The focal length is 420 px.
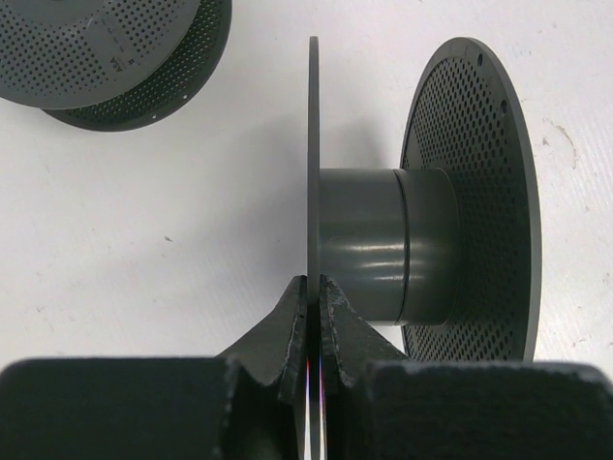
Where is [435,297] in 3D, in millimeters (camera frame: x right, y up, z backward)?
(56, -29, -179)

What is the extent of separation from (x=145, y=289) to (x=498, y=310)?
28.0 cm

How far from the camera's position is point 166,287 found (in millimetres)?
341

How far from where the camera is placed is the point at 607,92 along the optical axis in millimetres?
311

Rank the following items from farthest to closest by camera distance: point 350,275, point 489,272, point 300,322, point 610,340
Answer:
point 610,340 > point 350,275 > point 489,272 > point 300,322

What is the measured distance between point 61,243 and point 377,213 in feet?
0.945

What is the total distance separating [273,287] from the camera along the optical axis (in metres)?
0.333

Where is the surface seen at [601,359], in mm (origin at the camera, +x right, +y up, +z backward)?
(227, -100, -309)

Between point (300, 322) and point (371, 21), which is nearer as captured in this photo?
point (300, 322)

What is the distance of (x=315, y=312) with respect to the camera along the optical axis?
0.367ft

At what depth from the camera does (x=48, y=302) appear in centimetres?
35.0

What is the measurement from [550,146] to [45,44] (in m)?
0.366

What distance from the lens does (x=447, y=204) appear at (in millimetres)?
179

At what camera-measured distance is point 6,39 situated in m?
0.284

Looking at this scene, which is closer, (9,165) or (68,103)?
(68,103)

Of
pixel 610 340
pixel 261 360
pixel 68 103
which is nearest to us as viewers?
pixel 261 360

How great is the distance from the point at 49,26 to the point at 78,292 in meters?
0.197

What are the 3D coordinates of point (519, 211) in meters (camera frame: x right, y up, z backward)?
(0.069, 0.006, -0.133)

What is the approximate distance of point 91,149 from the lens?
348mm

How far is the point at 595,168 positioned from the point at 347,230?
0.251 metres

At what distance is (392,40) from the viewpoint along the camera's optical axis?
0.327 metres

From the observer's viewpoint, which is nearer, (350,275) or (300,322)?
(300,322)

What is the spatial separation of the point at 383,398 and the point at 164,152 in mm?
342
